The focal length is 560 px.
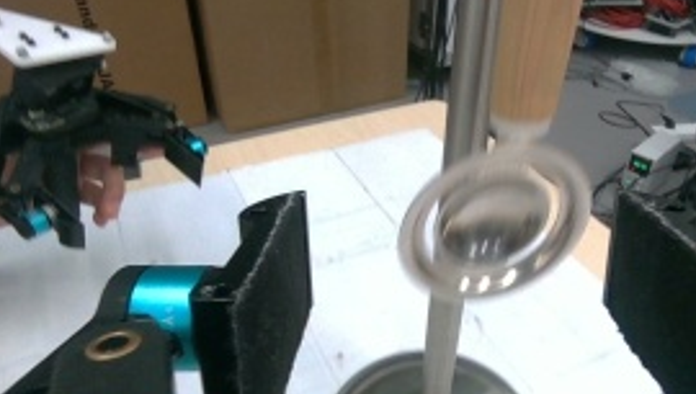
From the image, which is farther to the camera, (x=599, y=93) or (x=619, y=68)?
(x=619, y=68)

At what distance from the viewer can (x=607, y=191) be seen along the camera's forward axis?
173.5cm

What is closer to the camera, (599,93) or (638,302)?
(638,302)

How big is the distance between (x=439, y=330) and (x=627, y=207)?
21.8cm

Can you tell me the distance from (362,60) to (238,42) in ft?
1.54

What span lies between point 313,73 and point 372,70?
0.24m

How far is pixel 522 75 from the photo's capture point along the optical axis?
0.16 m

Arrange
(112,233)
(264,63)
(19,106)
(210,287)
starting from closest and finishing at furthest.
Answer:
(210,287)
(19,106)
(112,233)
(264,63)

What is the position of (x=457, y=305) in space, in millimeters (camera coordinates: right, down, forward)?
(57, 56, 287)

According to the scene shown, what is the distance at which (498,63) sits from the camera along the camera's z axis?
168mm

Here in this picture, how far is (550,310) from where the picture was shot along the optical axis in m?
0.46

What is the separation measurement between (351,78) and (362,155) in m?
1.53

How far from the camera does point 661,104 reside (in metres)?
2.22

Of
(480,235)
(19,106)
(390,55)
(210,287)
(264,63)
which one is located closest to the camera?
(210,287)

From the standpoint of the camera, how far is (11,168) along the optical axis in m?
0.37

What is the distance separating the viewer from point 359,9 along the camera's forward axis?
2014 millimetres

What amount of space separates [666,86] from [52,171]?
2.57m

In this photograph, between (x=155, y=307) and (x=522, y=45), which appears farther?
(x=522, y=45)

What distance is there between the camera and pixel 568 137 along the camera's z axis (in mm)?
2035

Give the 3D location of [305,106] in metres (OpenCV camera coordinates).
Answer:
(-0.154, -0.340, 2.155)

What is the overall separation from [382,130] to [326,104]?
4.749 feet

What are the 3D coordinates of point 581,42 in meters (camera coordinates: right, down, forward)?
(1.178, -0.781, 2.739)

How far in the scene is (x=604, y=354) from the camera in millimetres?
424
